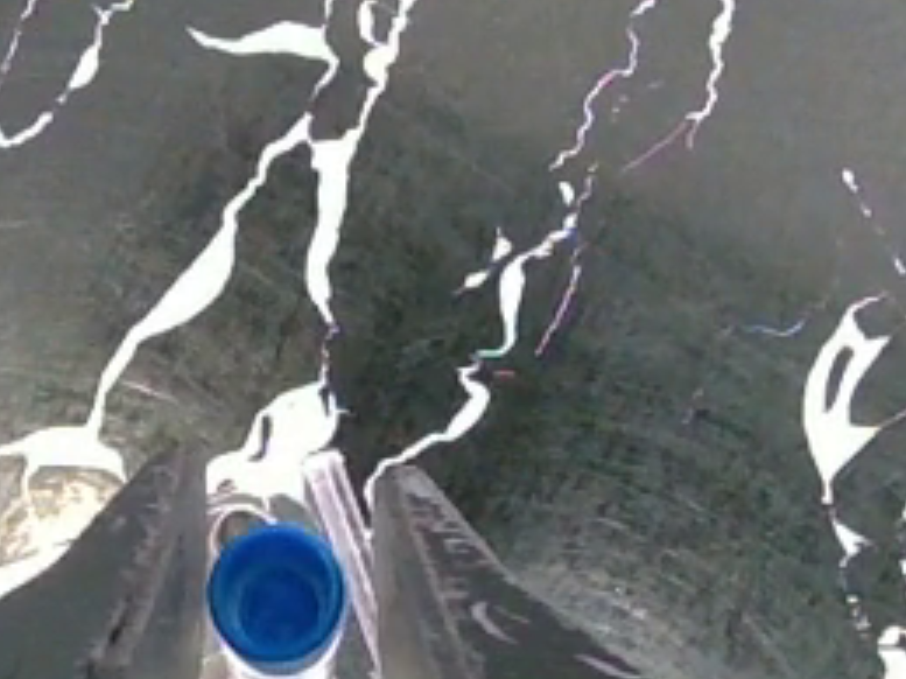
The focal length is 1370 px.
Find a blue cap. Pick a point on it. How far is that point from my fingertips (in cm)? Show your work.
Where the fingertips would meet: at (291, 501), depth ≈ 14.9 cm
Blue cap: at (278, 582), depth ≈ 13.0 cm
Ahead = object depth - fingertip depth = 13.0 - 14.9 = -1.9 cm
Right of the fingertips ≈ -0.1 cm
Down from the fingertips ≈ 0.5 cm
Distance = √(ahead² + right² + down²) = √((-1.9)² + (-0.1)² + 0.5²) = 2.0 cm
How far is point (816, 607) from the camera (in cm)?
21.5
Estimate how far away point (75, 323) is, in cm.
22.0
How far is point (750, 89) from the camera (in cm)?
22.0
